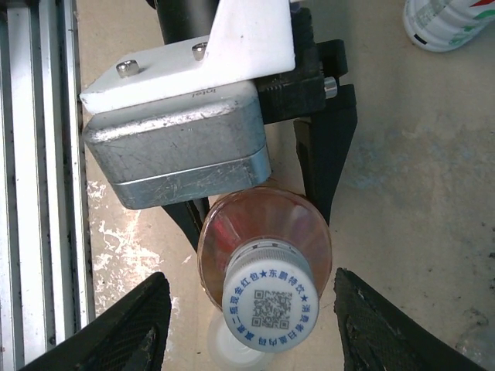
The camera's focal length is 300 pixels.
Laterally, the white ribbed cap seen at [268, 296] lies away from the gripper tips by 5 mm to the right.
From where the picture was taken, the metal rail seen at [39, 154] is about 281 mm away.
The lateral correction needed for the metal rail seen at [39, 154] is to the left.
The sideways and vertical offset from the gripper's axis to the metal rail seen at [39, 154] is 200 mm to the left and 33 mm down.
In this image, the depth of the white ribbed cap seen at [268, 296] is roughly 89 mm.
